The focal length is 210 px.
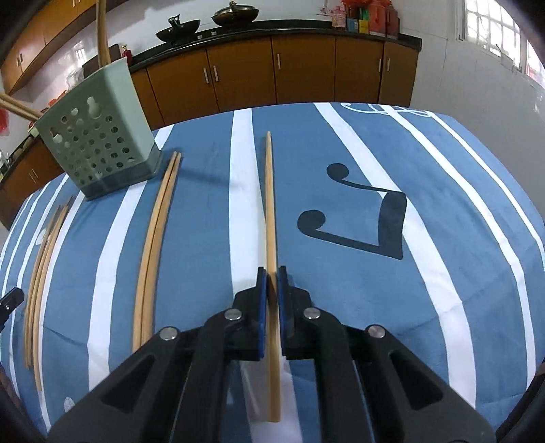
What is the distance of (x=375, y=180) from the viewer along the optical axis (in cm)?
17.9

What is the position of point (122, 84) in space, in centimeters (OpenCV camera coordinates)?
(-14.7, -13.5, 13.2)

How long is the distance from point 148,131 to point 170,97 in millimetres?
1145

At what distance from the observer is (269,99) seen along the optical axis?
118.1 cm

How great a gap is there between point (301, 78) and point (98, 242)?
136.6 cm

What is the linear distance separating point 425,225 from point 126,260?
0.836 feet

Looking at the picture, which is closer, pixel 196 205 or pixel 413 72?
pixel 196 205

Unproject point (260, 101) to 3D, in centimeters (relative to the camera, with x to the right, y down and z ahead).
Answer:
(-7.4, -77.1, 118.1)

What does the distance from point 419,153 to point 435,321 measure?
8.13 inches

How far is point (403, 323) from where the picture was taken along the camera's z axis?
0.101m

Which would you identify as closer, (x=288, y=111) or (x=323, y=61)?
(x=288, y=111)

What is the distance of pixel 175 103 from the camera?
1051 millimetres

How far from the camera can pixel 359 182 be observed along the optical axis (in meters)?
0.179

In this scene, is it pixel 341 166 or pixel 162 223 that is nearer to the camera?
pixel 162 223

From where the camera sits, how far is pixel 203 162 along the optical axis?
21.5cm

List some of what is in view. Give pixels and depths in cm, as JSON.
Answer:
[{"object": "single chopstick", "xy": [270, 204], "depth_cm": 16.2}]

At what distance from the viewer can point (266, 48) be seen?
2.956 ft

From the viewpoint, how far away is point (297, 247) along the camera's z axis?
14.2 centimetres
